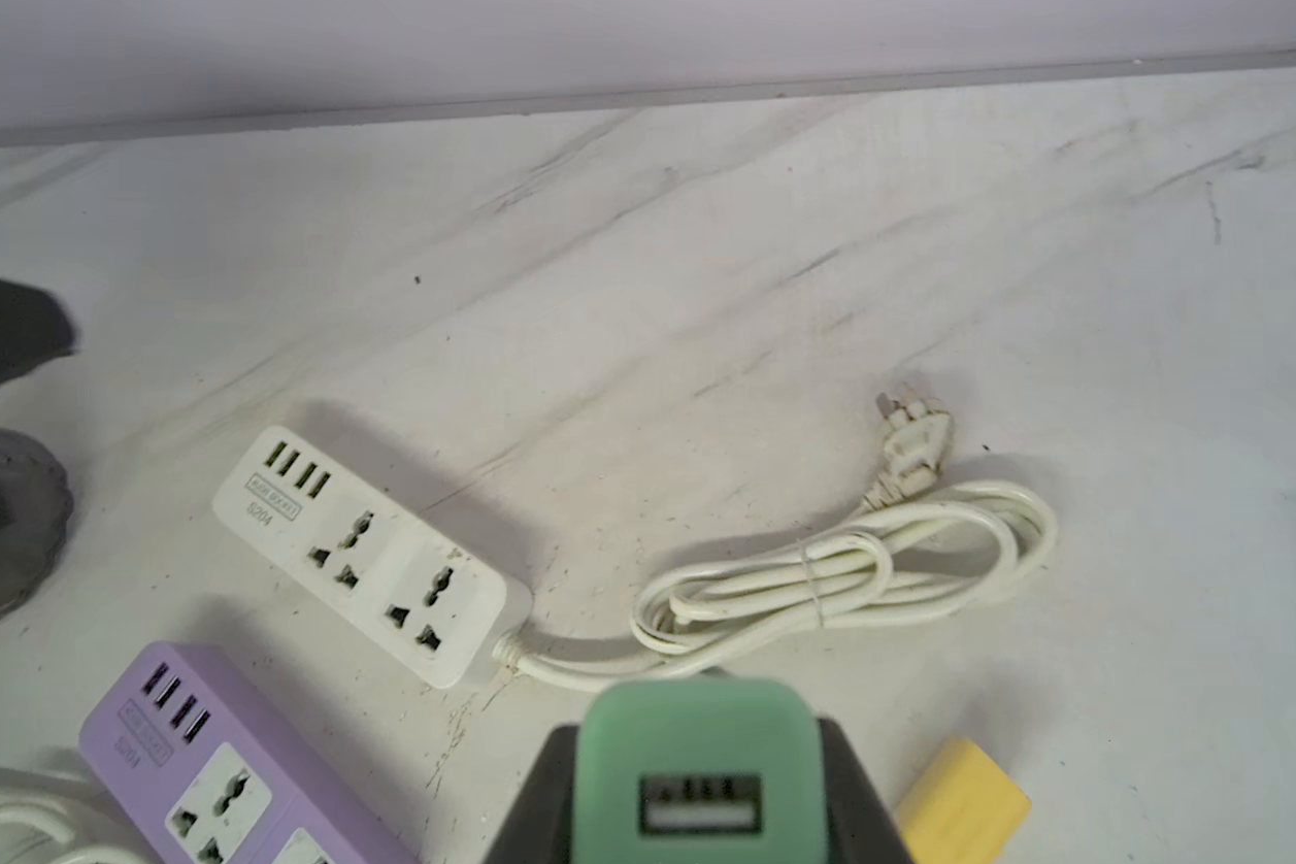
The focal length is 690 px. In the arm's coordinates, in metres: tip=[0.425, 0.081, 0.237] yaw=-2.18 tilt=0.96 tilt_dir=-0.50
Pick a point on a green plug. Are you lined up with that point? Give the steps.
Green plug: pixel (702, 842)
Going straight down, the gripper lands at: (695, 767)
Offset right in the picture ≈ 0.005 m
Offset up in the picture ≈ -0.007 m
Picture right, in the arm's axes = (cos(yaw), sin(yaw)) = (cos(-2.18), sin(-2.18)) = (-0.572, -0.820)
Picture up, in the arm's axes = (-sin(yaw), cos(yaw)) = (0.820, -0.572)
Move = offset right × picture right + offset up × picture up = 0.005 × (-0.572, -0.820) + (-0.007) × (0.820, -0.572) = (-0.009, 0.000) m
Goal = tip + move = (0.425, 0.081) + (-0.009, 0.000) = (0.416, 0.081) m
Distance to move = √((-0.009)² + 0.000²) = 0.009 m
Lined up (within 0.02 m)? 0.009 < 0.02, so yes
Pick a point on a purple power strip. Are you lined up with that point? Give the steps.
Purple power strip: pixel (247, 834)
Going straight down, the gripper lands at: (695, 767)
Offset right in the picture ≈ -0.205 m
Offset up in the picture ≈ -0.023 m
Picture right, in the arm's axes = (cos(yaw), sin(yaw)) = (cos(-2.18), sin(-2.18)) = (-0.572, -0.820)
Picture up, in the arm's axes = (-sin(yaw), cos(yaw)) = (0.820, -0.572)
Move = offset right × picture right + offset up × picture up = -0.205 × (-0.572, -0.820) + (-0.023) × (0.820, -0.572) = (0.098, 0.181) m
Goal = tip + move = (0.425, 0.081) + (0.098, 0.181) = (0.523, 0.262) m
Distance to move = √(0.098² + 0.181²) = 0.206 m
Lined up (within 0.02 m)? 0.206 ≥ 0.02, so no
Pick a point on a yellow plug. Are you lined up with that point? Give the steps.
Yellow plug: pixel (960, 818)
Going straight down, the gripper lands at: (695, 767)
Offset right in the picture ≈ 0.066 m
Offset up in the picture ≈ -0.012 m
Picture right, in the arm's axes = (cos(yaw), sin(yaw)) = (cos(-2.18), sin(-2.18)) = (-0.572, -0.820)
Picture up, in the arm's axes = (-sin(yaw), cos(yaw)) = (0.820, -0.572)
Move = offset right × picture right + offset up × picture up = 0.066 × (-0.572, -0.820) + (-0.012) × (0.820, -0.572) = (-0.048, -0.047) m
Goal = tip + move = (0.425, 0.081) + (-0.048, -0.047) = (0.377, 0.034) m
Distance to move = √((-0.048)² + (-0.047)²) = 0.067 m
Lined up (within 0.02 m)? 0.067 ≥ 0.02, so no
